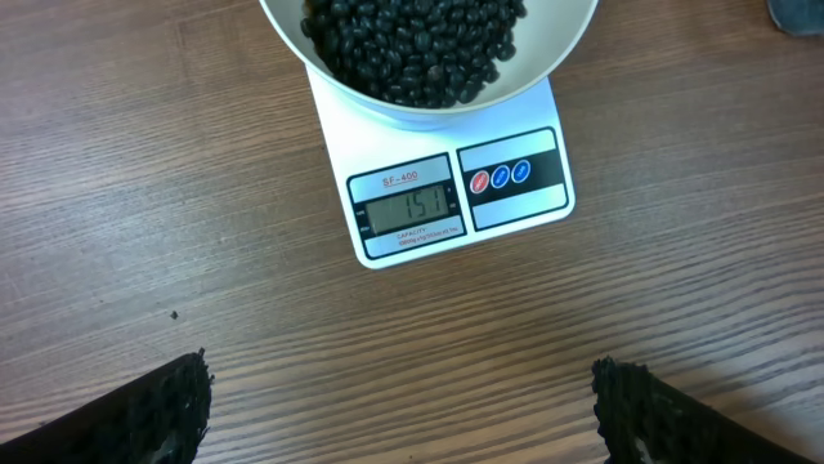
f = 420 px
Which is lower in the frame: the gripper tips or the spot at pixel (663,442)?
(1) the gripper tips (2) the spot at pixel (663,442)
2
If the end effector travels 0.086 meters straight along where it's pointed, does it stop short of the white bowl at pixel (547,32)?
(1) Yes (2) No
1
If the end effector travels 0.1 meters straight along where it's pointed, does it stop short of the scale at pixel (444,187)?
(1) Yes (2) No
1
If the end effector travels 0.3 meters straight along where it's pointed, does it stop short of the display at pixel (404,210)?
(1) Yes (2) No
2
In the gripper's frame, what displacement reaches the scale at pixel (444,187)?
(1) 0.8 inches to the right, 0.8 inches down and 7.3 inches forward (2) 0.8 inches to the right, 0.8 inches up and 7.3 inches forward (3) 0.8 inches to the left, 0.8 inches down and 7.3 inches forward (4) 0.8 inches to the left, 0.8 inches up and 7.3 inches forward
1
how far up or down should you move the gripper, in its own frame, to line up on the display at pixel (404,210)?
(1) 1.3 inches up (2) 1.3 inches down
2
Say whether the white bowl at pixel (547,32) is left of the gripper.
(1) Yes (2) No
2
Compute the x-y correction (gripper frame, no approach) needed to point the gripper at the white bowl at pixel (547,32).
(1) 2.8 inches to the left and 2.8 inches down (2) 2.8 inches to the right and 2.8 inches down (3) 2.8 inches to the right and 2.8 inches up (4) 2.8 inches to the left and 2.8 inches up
3
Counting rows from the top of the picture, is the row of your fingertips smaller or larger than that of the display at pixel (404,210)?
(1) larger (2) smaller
1
